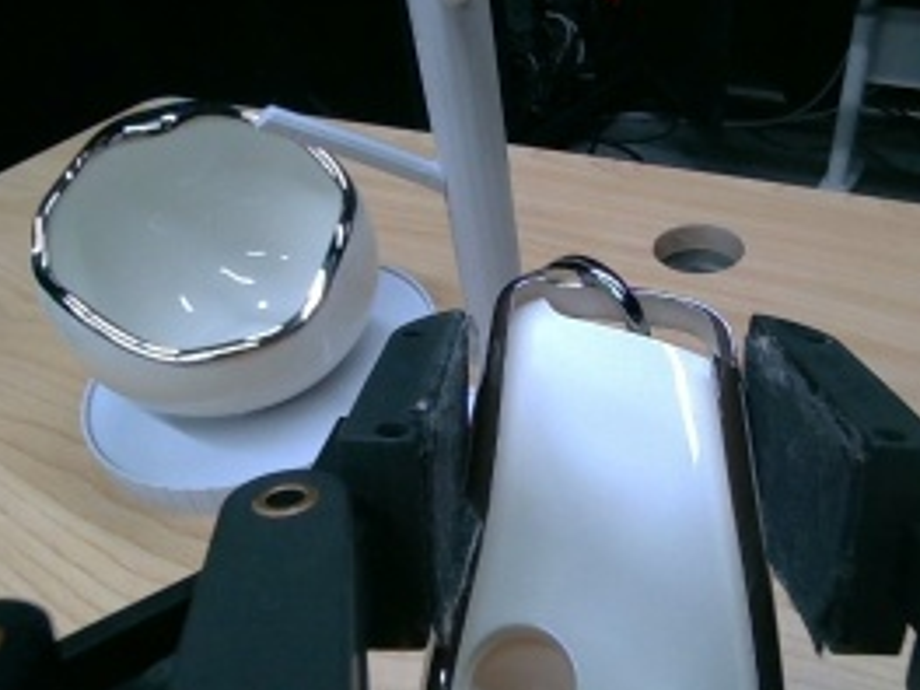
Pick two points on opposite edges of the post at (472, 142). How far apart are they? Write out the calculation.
True span ≈ 1.8 cm
Opposite edges: (439, 148), (505, 138)
Span in pixels = √((505 - 439)² + (148 - 138)²) = 67 px
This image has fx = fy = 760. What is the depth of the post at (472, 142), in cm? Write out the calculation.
Distance = focal length × true span / span in pixels = 760 × 1.8 / 67 = 20.4 cm
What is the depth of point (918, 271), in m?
0.389
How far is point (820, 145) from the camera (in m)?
1.863
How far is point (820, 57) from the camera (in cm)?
189.4
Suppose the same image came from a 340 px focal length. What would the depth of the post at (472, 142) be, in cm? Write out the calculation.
Distance = focal length × true span / span in pixels = 340 × 1.8 / 67 = 9.1 cm
